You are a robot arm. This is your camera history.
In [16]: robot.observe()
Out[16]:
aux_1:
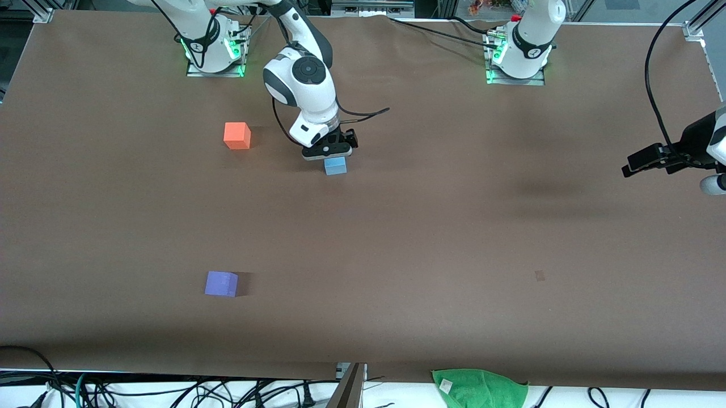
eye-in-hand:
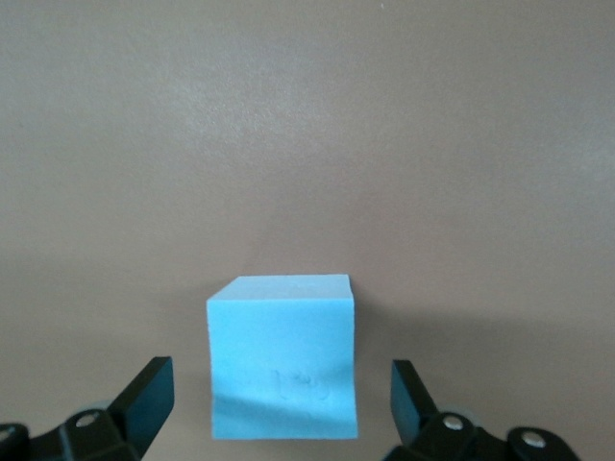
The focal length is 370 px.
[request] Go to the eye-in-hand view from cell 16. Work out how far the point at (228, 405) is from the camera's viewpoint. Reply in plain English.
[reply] Relative to the camera, the point at (228, 405) sits at a depth of 14.7 cm.
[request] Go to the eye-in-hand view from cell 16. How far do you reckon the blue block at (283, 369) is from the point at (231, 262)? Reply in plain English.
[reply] From the blue block at (283, 369) to the point at (231, 262) it is 8.0 cm.
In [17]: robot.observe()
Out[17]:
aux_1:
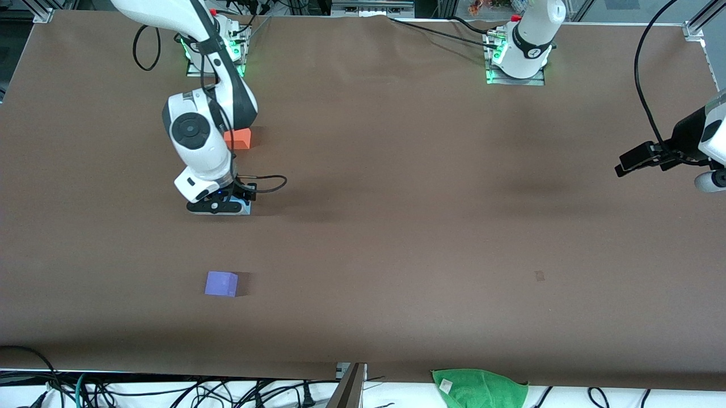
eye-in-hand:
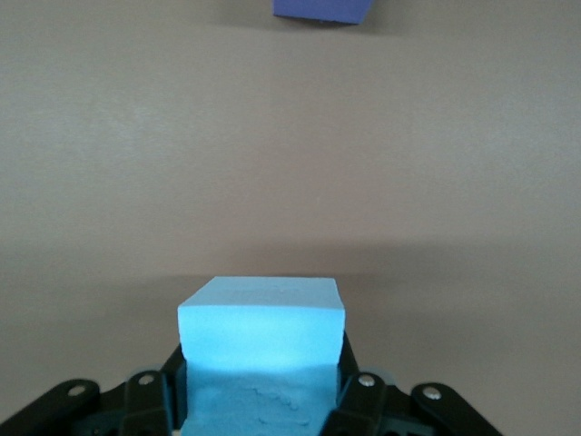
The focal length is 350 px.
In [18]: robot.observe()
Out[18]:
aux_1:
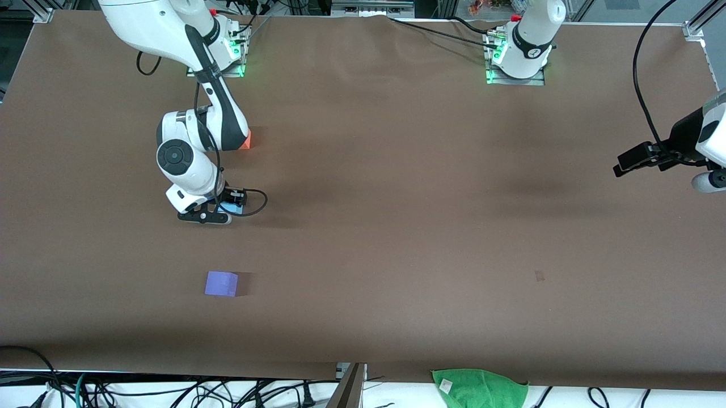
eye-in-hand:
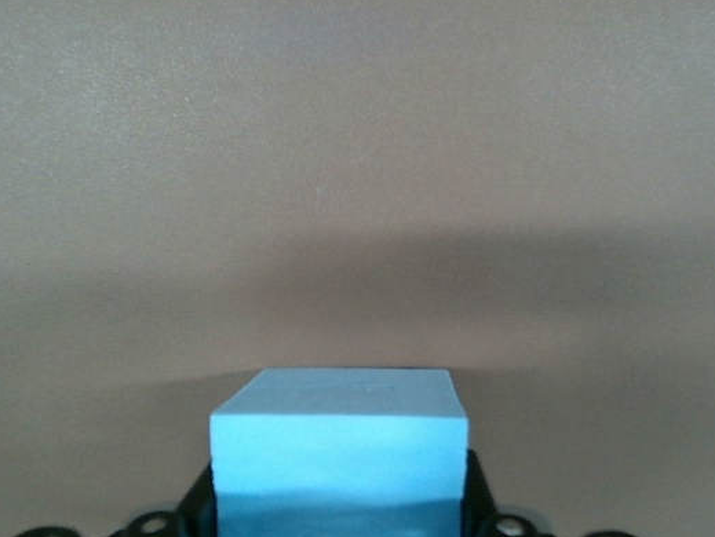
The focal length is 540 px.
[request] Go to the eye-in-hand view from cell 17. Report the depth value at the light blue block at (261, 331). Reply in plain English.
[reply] Measured from the camera, the light blue block at (261, 331) is 13.5 cm away.
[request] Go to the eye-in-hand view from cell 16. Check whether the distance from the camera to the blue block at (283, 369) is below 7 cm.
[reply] Nope
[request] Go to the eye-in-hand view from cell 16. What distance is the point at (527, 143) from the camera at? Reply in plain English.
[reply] Looking through the camera, the point at (527, 143) is about 19.9 cm away.
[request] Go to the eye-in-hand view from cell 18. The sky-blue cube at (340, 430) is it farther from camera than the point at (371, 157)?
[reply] Nope
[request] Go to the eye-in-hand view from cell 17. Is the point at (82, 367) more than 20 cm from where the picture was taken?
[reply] Yep
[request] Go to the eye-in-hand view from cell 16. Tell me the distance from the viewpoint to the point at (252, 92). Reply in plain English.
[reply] Along the camera's viewing axis, the point at (252, 92) is 20.4 cm out.
